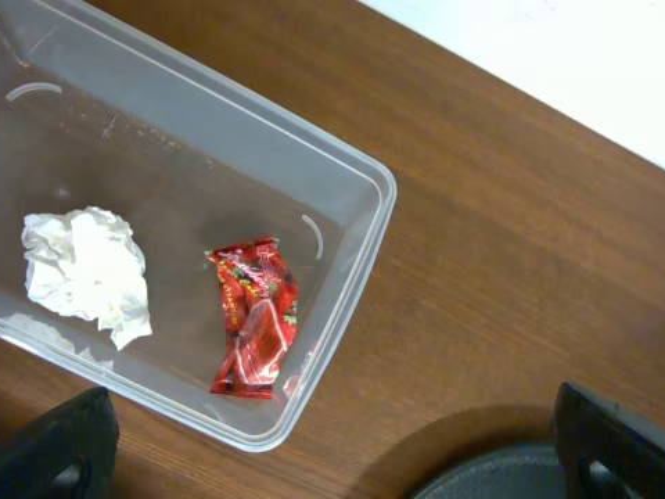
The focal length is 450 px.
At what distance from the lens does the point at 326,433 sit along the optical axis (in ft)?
1.096

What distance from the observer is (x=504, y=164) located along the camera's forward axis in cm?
42.7

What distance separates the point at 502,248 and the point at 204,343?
10.50 inches

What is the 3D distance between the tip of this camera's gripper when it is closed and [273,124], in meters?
0.234

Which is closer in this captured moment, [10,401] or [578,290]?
[10,401]

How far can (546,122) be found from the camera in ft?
1.473

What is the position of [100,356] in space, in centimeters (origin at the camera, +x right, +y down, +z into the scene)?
(-16.2, 7.5, 31.3)

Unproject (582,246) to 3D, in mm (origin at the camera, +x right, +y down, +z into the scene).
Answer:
(237, -3, 422)

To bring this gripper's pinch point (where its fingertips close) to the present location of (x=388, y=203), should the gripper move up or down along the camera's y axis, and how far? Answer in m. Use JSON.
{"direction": "up", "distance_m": 0.063}

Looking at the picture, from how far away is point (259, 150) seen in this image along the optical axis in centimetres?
33.0

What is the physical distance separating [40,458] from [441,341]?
1.085ft

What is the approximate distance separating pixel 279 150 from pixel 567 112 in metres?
0.315

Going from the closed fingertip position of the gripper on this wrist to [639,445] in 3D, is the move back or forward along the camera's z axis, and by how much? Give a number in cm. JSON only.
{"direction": "back", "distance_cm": 2.5}

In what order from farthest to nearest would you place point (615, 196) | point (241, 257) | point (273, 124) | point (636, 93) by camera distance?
point (615, 196), point (636, 93), point (241, 257), point (273, 124)

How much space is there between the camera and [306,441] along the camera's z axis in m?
0.330

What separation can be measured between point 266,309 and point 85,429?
227mm

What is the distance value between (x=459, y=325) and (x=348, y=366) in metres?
0.102

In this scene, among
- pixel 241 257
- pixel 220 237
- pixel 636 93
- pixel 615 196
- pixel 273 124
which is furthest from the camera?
pixel 615 196

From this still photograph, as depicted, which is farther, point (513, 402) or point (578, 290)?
point (578, 290)

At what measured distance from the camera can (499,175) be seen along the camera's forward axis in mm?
423

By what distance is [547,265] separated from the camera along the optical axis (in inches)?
16.09

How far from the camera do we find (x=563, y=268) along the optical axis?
0.411 meters

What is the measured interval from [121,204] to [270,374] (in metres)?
0.174

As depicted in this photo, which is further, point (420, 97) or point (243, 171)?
point (420, 97)

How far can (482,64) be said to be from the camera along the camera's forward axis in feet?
1.455

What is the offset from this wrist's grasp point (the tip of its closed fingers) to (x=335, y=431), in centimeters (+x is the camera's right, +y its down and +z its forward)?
(0.2, 10.2, 24.1)

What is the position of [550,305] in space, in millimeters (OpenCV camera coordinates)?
(195, 50, 399)
